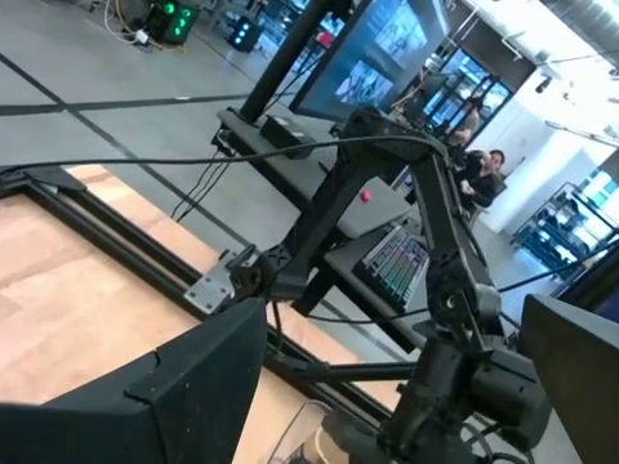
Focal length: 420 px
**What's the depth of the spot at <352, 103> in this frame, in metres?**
Approximately 1.123 metres

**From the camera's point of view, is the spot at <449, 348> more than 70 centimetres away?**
Nope

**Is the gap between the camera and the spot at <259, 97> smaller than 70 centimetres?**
Nope

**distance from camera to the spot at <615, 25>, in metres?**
Approximately 3.252 metres

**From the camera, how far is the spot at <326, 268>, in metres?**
Approximately 0.948 metres

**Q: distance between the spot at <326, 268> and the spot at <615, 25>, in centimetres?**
Approximately 388.5 centimetres

